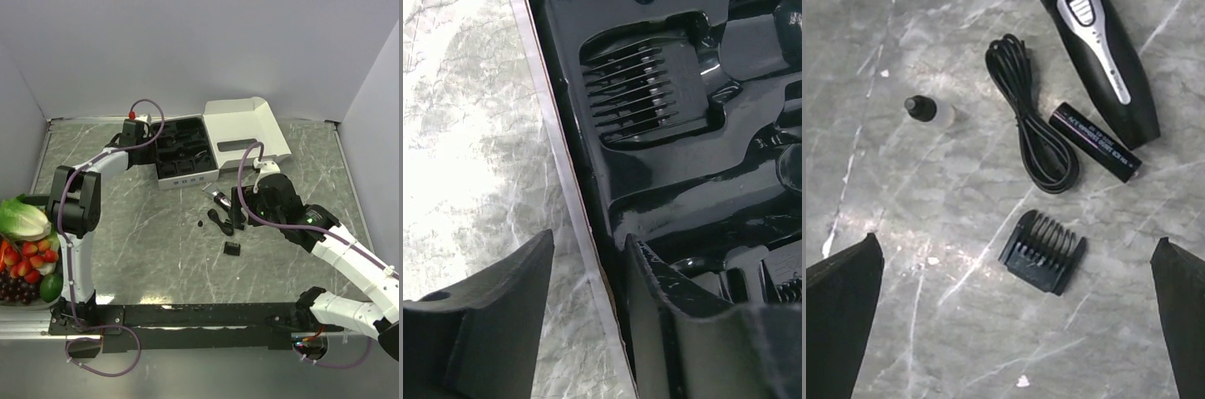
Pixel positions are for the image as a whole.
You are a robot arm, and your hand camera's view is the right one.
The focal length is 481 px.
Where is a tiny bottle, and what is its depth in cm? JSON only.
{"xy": [927, 110], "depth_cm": 30.5}
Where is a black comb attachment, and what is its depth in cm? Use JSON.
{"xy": [1044, 251], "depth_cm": 32.2}
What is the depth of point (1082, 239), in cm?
32.3
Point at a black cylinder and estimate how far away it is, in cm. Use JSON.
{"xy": [1095, 140], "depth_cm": 30.6}
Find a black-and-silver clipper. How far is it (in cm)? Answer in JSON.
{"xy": [1091, 31], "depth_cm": 28.3}
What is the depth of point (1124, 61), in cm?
28.3
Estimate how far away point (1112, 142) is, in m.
0.31
